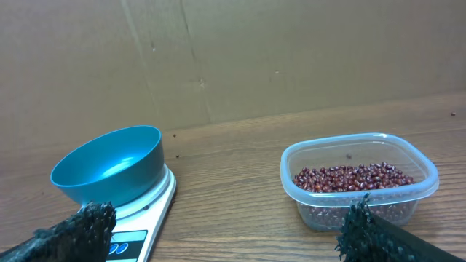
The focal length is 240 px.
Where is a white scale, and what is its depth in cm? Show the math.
Location: (141, 215)
Edges: (120, 206), (162, 224)
Size in the image = √((162 − 120)² + (224 − 206)²) = 46 px
True size ≈ 6.6 cm
Depth = focal length × true size / size in the image = 240 × 6.6 / 46 = 34.4 cm
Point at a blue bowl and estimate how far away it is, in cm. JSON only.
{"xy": [117, 151], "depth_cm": 44.2}
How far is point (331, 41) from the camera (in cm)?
52.6
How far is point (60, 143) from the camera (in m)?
0.737
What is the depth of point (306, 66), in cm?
55.5
